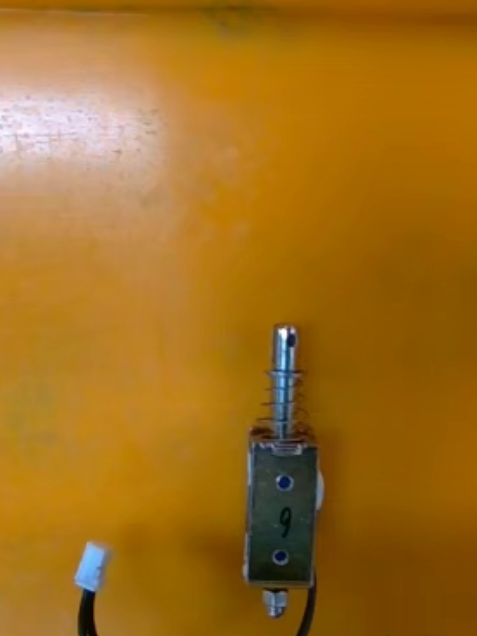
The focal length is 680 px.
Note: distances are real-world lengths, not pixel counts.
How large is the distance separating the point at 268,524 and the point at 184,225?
0.06m

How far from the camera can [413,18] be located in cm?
13.6

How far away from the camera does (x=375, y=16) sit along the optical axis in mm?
135

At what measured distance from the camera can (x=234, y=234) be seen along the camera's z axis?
0.14 metres

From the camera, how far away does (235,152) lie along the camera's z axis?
140mm

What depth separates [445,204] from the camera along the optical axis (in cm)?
14.2

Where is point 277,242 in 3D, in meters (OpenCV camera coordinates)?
(0.008, -0.016, 0.142)

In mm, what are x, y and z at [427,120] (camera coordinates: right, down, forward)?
(39, -40, 140)

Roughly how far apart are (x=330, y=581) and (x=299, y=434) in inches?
1.55

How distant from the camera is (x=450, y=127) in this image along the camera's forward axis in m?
0.14

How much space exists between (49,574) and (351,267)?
0.10 m

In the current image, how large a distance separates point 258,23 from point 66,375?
8.2 centimetres

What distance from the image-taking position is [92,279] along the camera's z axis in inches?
5.60

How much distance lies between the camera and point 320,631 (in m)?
0.15

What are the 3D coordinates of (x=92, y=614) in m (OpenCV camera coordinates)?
(-0.033, 0.067, 0.151)

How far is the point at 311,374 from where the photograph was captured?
146mm

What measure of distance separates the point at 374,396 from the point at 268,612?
0.176 feet
